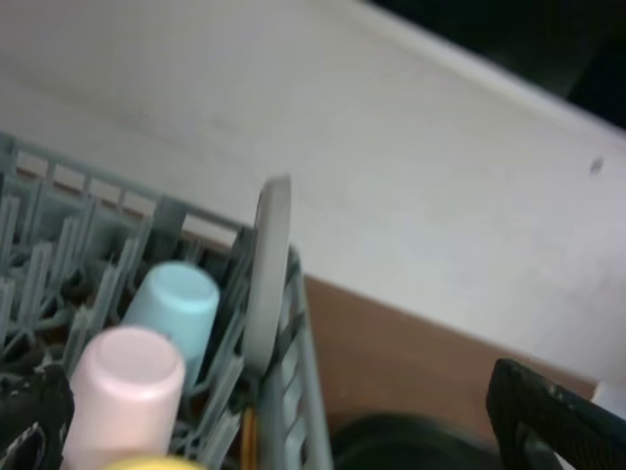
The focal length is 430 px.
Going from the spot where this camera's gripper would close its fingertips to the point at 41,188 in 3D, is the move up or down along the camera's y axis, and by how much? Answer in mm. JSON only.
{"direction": "up", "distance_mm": 81}

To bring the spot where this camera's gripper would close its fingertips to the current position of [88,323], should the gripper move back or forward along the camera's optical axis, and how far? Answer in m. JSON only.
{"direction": "forward", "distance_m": 0.172}

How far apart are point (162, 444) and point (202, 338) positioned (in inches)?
3.66

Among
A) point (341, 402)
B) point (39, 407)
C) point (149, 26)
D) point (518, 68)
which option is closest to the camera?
point (39, 407)

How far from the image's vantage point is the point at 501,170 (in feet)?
2.134

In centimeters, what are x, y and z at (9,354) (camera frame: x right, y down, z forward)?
(-22.8, 9.0, 30.0)

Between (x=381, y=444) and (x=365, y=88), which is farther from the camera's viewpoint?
(x=365, y=88)

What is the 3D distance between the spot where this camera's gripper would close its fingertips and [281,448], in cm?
22.2

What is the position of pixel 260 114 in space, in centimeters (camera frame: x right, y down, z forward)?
(-7.3, -16.6, 57.8)

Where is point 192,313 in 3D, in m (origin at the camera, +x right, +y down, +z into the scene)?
(-0.087, 0.057, 0.300)

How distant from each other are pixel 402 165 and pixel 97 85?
436 mm

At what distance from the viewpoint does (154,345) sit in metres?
0.245

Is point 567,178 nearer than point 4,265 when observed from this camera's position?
No

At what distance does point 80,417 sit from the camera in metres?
0.211

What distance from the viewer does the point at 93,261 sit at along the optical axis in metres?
0.439

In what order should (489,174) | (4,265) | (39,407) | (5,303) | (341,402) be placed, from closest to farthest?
1. (39,407)
2. (5,303)
3. (4,265)
4. (341,402)
5. (489,174)

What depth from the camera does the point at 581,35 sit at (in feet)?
1.937

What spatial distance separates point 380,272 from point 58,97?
0.534 meters

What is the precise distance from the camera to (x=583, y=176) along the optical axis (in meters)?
0.669

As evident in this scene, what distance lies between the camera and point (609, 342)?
31.82 inches

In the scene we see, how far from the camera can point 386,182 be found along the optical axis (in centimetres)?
63.8

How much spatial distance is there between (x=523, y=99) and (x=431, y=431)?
46.0 cm

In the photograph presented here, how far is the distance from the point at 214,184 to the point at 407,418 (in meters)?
0.393

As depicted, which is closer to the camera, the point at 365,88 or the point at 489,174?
the point at 365,88

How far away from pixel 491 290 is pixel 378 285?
0.637 ft

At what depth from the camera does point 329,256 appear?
0.676 m

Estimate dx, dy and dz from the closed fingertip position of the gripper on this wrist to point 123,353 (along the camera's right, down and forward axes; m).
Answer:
(-0.099, 0.032, 0.135)
